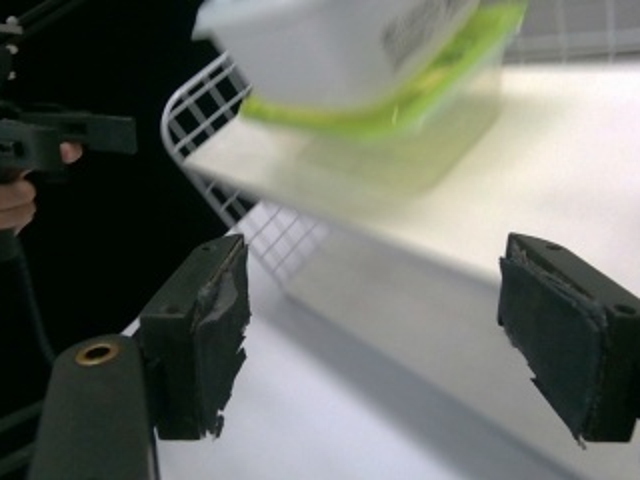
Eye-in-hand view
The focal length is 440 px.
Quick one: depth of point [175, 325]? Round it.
3 inches
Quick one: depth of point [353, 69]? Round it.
8 inches
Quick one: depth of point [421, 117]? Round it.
8 inches
